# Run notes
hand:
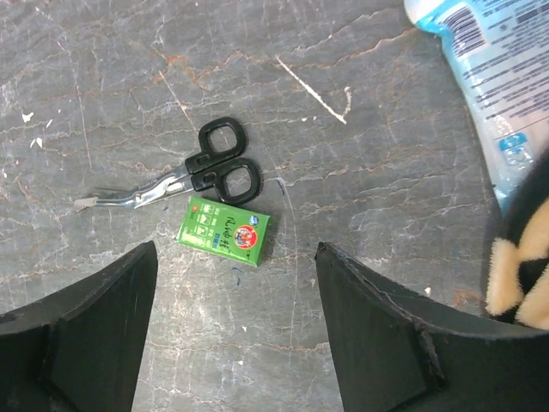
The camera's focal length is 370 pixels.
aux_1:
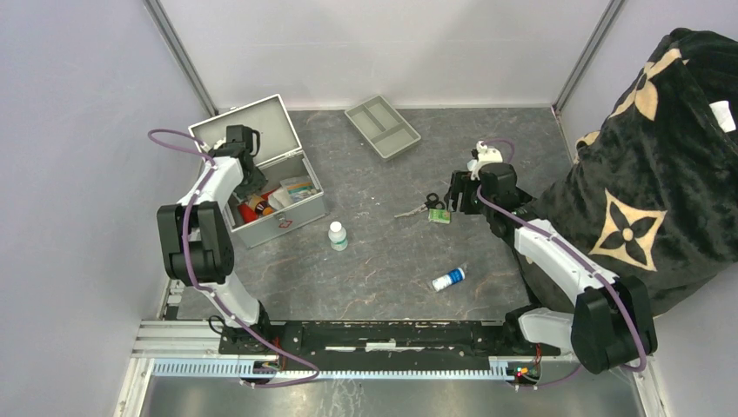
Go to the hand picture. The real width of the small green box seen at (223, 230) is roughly 3.4 centimeters.
